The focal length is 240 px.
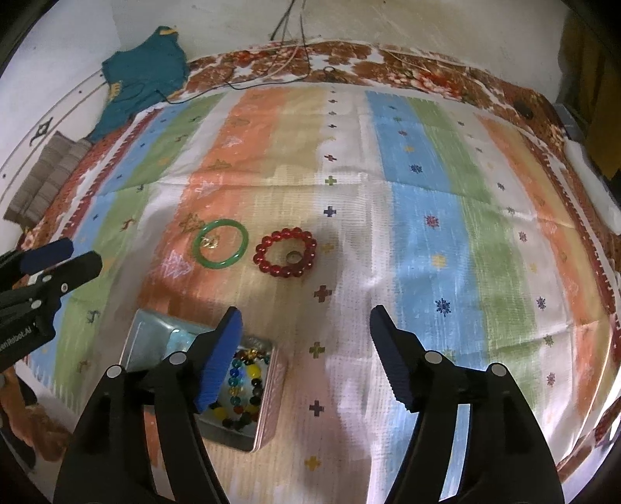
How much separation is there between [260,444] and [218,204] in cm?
30.2

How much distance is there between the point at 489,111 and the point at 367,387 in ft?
2.798

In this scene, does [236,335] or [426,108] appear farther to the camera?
[426,108]

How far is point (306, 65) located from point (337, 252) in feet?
2.276

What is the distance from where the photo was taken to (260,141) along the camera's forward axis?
0.397 m

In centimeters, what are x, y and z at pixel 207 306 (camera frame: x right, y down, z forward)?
(-11.5, 6.0, 24.8)

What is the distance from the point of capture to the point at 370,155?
1.187ft

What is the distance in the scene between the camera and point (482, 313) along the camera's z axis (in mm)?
226

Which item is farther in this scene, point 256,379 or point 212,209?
point 212,209

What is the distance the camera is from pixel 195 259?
0.913 feet

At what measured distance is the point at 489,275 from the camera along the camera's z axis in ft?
0.822

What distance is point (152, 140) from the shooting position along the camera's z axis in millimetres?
448

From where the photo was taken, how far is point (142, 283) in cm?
25.2

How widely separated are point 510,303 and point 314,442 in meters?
0.287

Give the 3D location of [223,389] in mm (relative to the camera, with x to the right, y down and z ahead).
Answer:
(-85, 134, 197)

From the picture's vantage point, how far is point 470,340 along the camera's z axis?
0.210 meters

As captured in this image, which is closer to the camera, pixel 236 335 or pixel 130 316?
pixel 236 335
